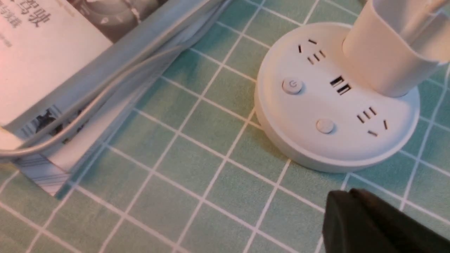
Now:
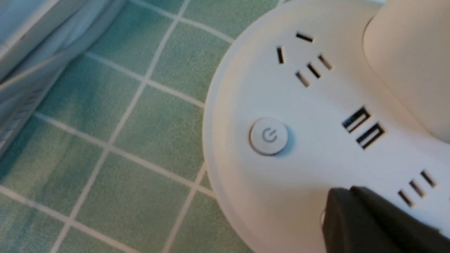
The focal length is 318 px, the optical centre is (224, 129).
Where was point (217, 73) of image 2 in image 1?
[266, 57]
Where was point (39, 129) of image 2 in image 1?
[163, 85]
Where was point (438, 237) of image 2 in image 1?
on the gripper
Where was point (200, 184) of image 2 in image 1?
[250, 120]
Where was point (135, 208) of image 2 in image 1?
[214, 128]
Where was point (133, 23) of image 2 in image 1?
[217, 35]
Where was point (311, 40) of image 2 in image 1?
[316, 43]
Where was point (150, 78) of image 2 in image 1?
[225, 63]
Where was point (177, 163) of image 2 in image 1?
[238, 108]
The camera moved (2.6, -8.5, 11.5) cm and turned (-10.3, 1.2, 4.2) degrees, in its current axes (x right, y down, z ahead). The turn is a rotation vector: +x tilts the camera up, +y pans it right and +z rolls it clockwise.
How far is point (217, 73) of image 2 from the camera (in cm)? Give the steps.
In image 1: (266, 57)
Lens distortion: small
Corrected for the turn = (266, 57) rotated by (10.3, -1.2, -4.2) degrees = (254, -9)
Parallax in y = -9 - 73 = -82 px
Pixels from centre = -9 - 129 = -138 px
Depth = (focal length * move down - pixels from centre * move ahead) / parallax = (318 * (-8.5) - (-138) * 11.5) / (-82) = (-2703 - (-1587)) / (-82) = -1116 / (-82) = 13.6 cm
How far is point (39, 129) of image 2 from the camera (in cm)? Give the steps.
In image 1: (163, 85)
Lens distortion: small
Corrected for the turn = (163, 85) rotated by (10.3, -1.2, -4.2) degrees = (148, 29)
Parallax in x = 148 - 39 = 109 px
Pixels from centre = 148 - 224 = -76 px
Depth = (focal length * move right - pixels from centre * move ahead) / parallax = (318 * 2.6 - (-76) * 11.5) / 109 = (826.8 - (-874)) / 109 = 1700.8 / 109 = 15.6 cm
